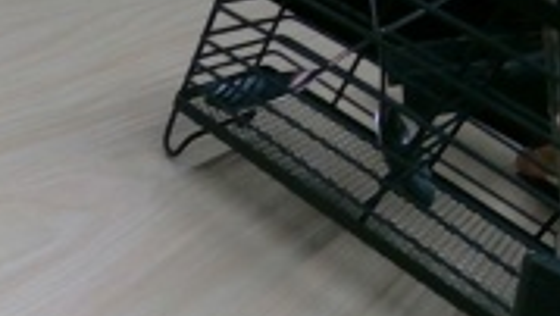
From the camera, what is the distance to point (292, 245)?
0.299 metres

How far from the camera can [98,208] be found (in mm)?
269

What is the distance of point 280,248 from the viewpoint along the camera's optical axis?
29.4 centimetres

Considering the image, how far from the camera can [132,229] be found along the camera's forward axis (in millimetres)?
266

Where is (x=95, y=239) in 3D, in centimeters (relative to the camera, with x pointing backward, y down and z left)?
(-25.2, 3.1, 7.1)

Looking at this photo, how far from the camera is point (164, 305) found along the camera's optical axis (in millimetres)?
239

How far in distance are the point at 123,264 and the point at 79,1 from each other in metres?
0.238

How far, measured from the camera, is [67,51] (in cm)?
36.8

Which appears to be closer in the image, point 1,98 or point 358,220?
point 358,220

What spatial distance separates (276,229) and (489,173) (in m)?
0.183

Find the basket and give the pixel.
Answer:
(464, 98)

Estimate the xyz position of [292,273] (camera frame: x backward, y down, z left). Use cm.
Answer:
(-28.4, 4.8, -0.5)

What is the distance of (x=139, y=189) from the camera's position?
0.290m

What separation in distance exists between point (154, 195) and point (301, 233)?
0.069m

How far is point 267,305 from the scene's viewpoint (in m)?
0.261

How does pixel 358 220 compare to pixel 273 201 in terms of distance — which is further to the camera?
pixel 273 201

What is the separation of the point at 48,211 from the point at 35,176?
0.021 meters
